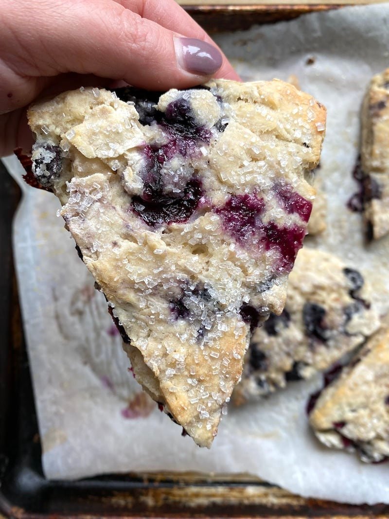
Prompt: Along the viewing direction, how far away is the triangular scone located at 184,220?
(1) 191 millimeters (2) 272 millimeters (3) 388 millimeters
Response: 1

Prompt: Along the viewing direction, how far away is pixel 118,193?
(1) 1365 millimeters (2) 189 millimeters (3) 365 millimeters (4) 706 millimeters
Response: 2

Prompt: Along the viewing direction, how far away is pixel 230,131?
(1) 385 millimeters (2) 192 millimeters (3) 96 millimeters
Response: 2

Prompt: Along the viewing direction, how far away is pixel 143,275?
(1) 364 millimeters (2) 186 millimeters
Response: 2

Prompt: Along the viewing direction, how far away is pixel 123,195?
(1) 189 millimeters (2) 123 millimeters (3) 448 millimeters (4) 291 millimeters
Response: 1

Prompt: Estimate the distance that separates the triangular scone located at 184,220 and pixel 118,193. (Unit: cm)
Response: 2.1 centimeters

